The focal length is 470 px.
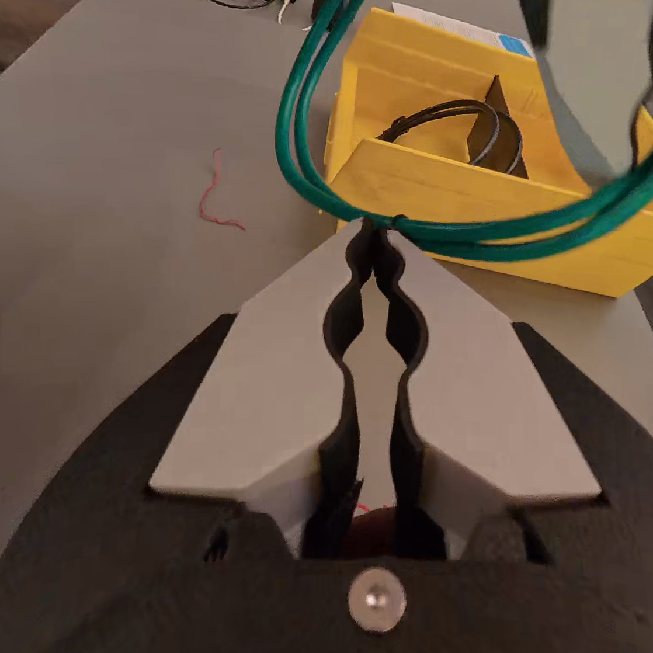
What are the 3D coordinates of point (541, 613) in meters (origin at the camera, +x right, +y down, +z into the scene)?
(0.023, 0.029, 0.050)

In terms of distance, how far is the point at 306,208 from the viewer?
382 millimetres

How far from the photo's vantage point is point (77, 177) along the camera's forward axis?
35.1 cm

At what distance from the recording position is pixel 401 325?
0.105 metres

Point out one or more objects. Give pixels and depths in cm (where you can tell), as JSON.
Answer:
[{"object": "cord", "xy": [300, 91]}, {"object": "yellow bin", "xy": [482, 201], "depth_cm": 31.3}, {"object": "red wire scrap", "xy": [202, 211]}]

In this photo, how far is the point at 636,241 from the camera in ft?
1.078

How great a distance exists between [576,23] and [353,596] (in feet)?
0.369

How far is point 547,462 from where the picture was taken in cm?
6.8

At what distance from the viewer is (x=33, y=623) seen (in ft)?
0.192

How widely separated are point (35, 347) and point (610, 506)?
11.48 inches

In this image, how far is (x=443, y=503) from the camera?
73mm

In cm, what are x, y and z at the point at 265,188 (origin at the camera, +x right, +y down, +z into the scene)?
(-4.8, -11.7, 38.6)

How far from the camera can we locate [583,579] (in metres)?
0.055
